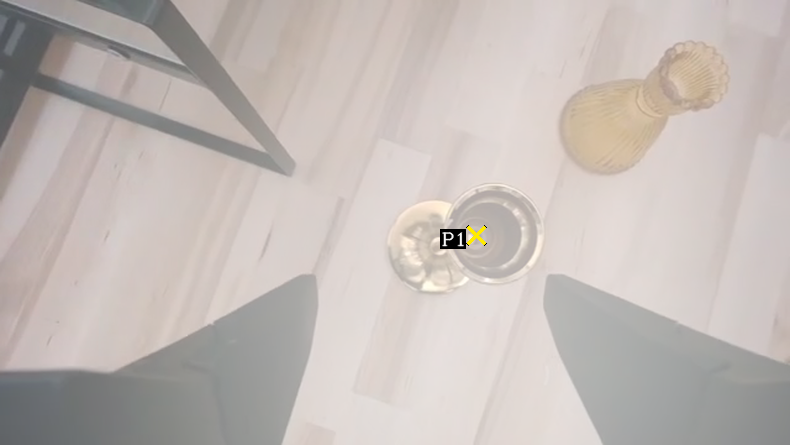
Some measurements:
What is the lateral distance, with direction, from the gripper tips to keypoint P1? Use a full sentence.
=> I need to move sideways to line up with keypoint P1, and the move is 1.6 cm right.
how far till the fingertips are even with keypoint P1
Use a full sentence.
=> To be level with keypoint P1, the gripper must still advance 3.1 cm.
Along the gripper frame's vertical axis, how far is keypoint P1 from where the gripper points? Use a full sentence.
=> Looking through the wrist camera, the vertical separation between the gripper's forward line and keypoint P1 is 0.6 cm up.
